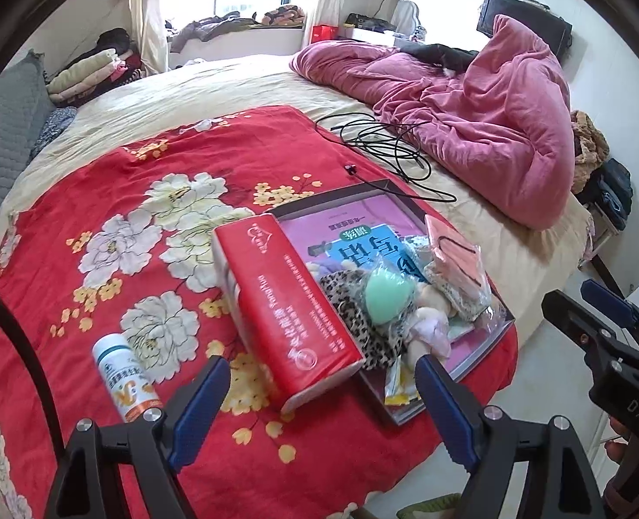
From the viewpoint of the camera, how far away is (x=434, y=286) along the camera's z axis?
26.8 centimetres

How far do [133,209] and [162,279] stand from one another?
0.611 feet

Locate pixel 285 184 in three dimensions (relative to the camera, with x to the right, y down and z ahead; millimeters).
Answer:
(-59, -129, 444)

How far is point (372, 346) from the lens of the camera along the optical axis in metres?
0.24

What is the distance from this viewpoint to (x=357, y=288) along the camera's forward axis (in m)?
0.26

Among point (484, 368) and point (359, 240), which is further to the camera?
point (359, 240)

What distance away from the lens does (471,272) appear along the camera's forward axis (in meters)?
0.27

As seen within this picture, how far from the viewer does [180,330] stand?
26.2 cm

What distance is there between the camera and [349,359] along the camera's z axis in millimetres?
193

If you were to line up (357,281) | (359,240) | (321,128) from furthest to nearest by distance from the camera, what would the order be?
(321,128), (359,240), (357,281)

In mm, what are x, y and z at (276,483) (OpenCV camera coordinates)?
(-40, 197, 174)

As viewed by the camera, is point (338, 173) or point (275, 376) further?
point (338, 173)

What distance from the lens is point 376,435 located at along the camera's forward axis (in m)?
0.22

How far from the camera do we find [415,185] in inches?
19.88

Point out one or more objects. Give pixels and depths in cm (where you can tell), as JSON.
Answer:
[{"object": "black cable", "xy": [384, 142]}, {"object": "red floral blanket", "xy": [109, 190], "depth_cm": 40.5}, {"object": "red tissue pack", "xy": [284, 303], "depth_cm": 21.3}, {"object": "bagged pink cloth", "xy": [454, 247], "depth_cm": 28.6}, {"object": "shallow grey tray", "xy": [458, 374]}, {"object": "leopard-print cloth", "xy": [353, 303], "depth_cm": 24.7}]

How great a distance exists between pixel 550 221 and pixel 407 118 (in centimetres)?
43.3

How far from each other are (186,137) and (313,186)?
34.5 centimetres

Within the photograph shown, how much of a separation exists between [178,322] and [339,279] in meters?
0.19
